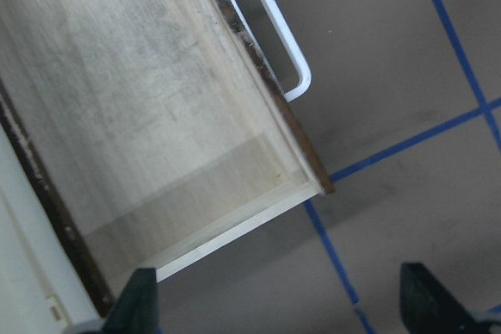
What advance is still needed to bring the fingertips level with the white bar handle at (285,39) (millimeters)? 168 mm
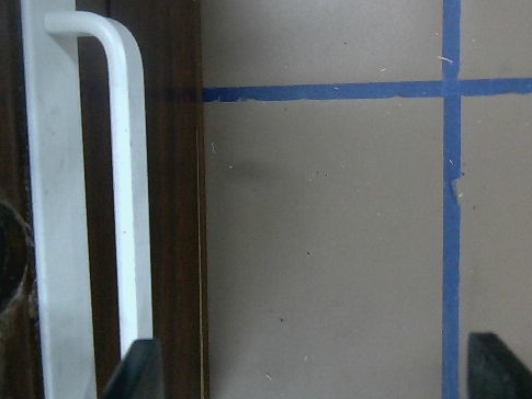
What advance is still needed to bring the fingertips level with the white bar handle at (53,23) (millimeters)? 26 mm
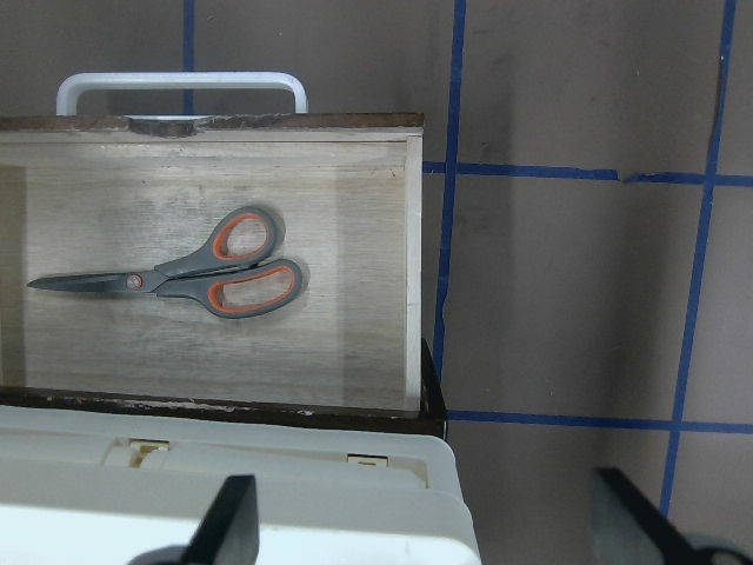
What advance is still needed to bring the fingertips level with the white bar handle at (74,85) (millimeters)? 284 mm
